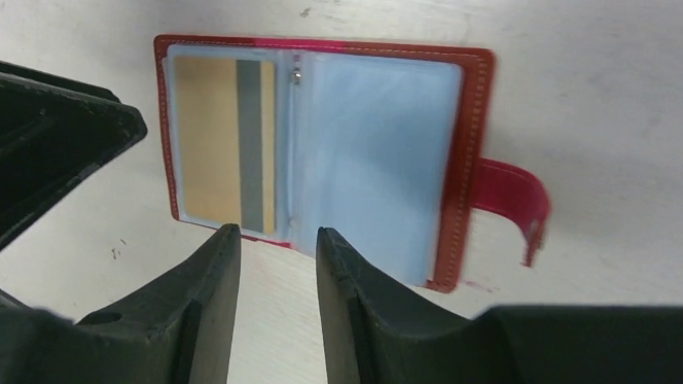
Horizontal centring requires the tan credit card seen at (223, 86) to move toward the right.
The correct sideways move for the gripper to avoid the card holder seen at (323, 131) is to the left.
